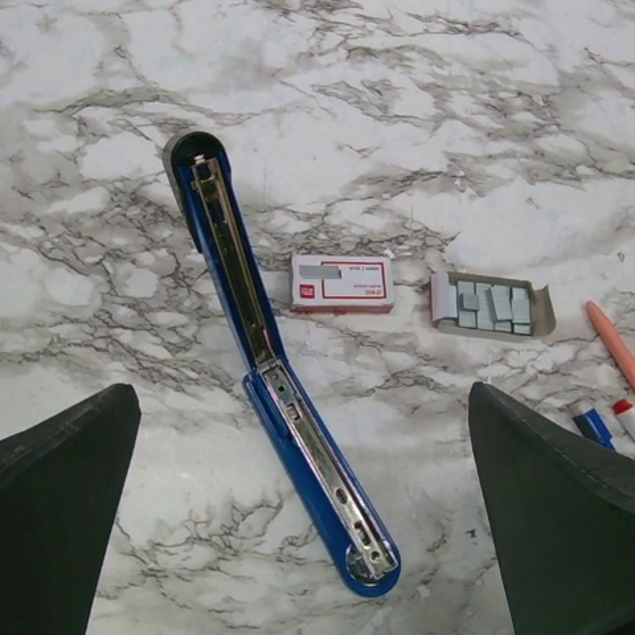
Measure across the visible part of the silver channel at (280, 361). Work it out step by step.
Physical size ~ 24.0 cm
Edges: (192, 166), (379, 578)
Apparent size = sqrt((379 - 192)**2 + (578 - 166)**2) = 452 px
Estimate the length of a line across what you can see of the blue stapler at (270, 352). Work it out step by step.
Physical size ~ 27.0 cm
Edges: (177, 137), (375, 596)
Apparent size = sqrt((375 - 177)**2 + (596 - 137)**2) = 500 px
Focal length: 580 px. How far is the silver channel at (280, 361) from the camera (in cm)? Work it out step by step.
Distance = focal length * physical size / apparent size = 580 * 24.0 / 452 = 30.8 cm
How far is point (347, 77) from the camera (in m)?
0.458
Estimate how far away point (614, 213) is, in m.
0.454
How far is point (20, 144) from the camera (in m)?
0.397
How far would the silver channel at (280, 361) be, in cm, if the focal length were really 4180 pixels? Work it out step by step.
Distance = focal length * physical size / apparent size = 4180 * 24.0 / 452 = 221.9 cm
